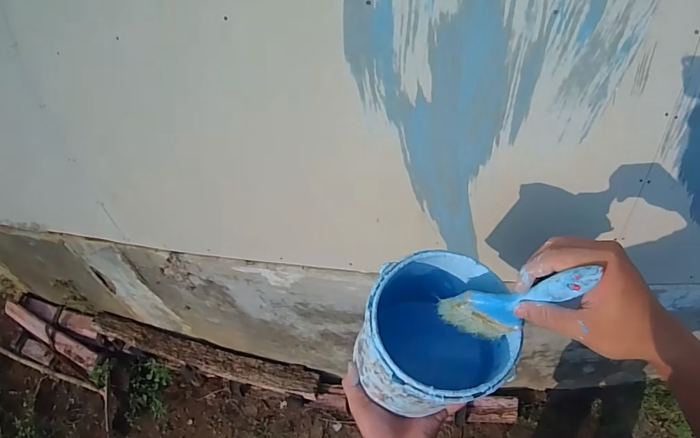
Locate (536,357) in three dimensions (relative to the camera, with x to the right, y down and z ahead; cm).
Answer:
(53.0, 41.6, 113.1)

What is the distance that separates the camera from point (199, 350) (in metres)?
1.566

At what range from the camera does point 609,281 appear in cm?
27.6

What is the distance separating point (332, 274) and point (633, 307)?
0.754m

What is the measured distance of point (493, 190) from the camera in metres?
0.678

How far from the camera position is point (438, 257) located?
43.3 centimetres

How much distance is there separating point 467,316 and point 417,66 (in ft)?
1.076

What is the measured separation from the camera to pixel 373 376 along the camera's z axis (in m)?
0.441

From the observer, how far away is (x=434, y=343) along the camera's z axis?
486mm

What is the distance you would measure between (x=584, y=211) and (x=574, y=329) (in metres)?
0.450

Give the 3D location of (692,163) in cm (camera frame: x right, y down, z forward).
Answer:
(53.8, -9.0, 52.1)

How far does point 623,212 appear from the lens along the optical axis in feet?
2.091

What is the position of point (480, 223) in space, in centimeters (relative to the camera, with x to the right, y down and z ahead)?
(23.2, 0.9, 73.7)

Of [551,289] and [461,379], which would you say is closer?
[551,289]

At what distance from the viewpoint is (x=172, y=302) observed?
1359 millimetres

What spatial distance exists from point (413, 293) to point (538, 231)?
36.1 cm

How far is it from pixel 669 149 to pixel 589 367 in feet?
3.080

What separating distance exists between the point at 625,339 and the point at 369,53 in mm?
457

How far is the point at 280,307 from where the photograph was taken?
1.145 metres
